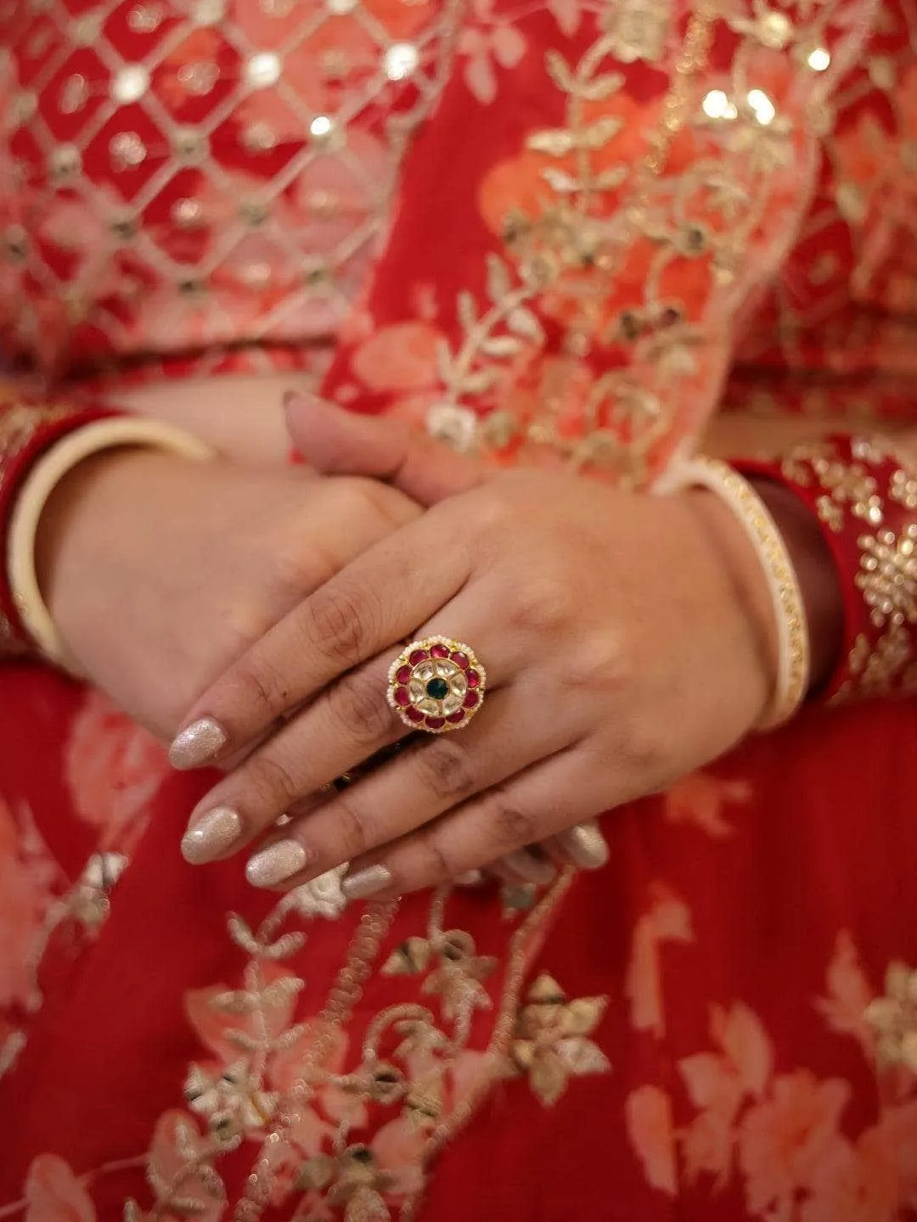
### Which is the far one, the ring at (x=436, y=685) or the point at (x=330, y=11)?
The point at (x=330, y=11).

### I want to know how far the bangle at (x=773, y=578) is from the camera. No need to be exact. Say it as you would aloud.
Three hundred seventy-two millimetres.

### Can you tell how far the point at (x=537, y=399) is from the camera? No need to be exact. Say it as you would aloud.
Four hundred four millimetres.

